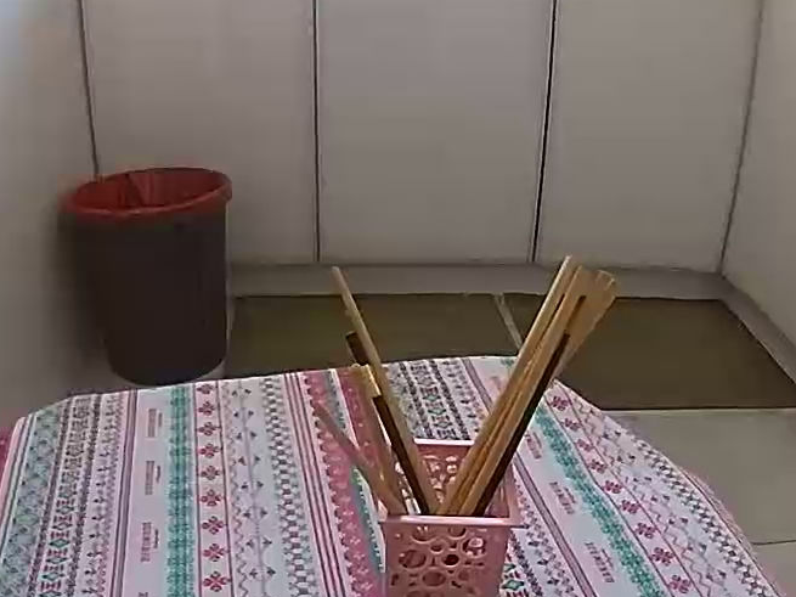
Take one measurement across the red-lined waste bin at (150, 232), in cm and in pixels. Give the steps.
Physical size ≈ 22.6 cm
Opposite edges: (82, 276), (225, 276)
Apparent size = 225 − 82 = 143 px
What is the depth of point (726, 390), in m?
1.17
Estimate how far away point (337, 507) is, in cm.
55.1
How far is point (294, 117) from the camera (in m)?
1.21
